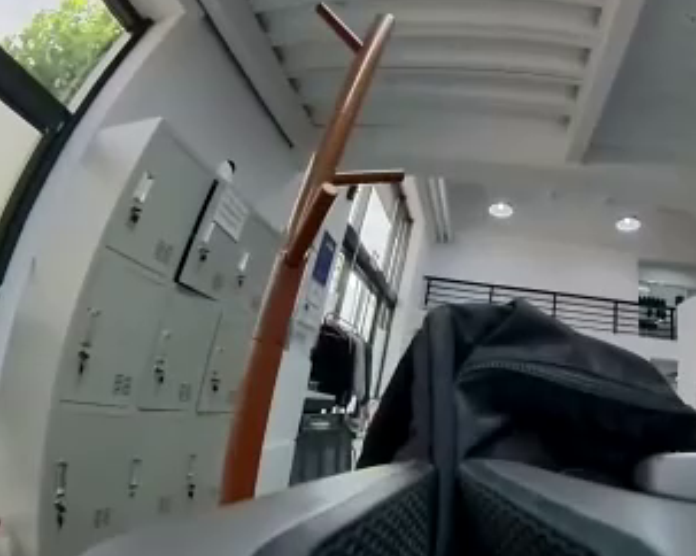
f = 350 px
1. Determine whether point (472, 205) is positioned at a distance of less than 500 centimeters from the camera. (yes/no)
No
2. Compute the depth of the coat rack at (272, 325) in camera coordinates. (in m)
0.341 meters.
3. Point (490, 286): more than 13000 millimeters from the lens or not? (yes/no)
No
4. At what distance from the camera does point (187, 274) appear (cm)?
Estimated at 130.8 centimeters.
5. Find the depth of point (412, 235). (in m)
The camera is 6.552 meters from point (412, 235).
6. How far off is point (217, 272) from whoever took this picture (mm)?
Looks like 1462 millimeters.
